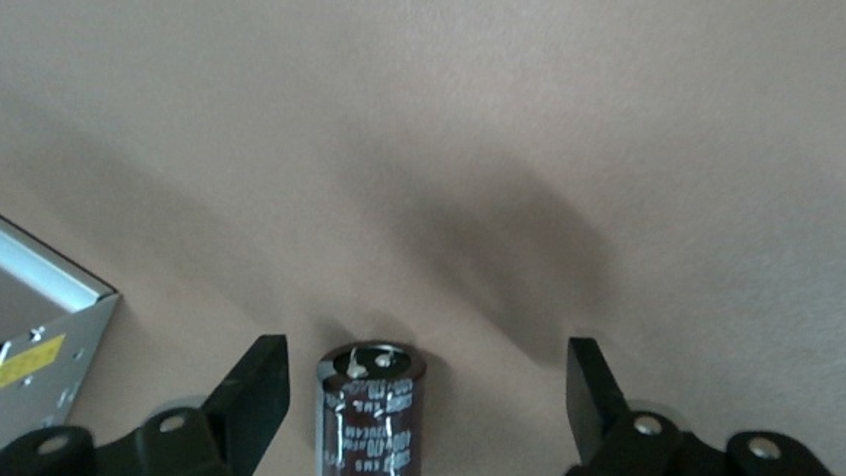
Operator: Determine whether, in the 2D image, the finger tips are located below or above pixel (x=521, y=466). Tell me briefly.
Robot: The finger tips appear above pixel (x=521, y=466) in the 2D image.
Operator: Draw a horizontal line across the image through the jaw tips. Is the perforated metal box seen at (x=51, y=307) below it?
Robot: No.
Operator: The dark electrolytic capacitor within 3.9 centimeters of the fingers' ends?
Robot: Yes
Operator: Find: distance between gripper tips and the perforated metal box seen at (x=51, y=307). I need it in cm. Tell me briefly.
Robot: About 11.5 centimeters.
